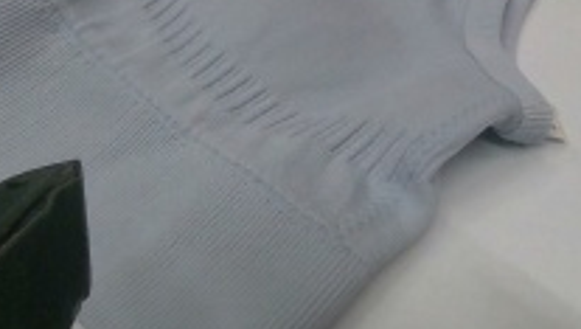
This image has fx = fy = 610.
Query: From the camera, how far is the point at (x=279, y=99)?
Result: 18.9 cm
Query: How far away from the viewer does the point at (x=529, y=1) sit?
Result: 24.6 cm
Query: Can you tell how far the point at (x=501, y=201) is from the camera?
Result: 17.9 cm
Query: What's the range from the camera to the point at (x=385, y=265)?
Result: 15.8 cm
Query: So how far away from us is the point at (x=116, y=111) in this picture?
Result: 18.3 cm
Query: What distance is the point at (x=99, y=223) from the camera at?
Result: 16.1 cm
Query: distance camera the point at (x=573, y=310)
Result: 15.5 cm
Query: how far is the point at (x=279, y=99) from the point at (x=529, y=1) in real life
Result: 12.4 cm
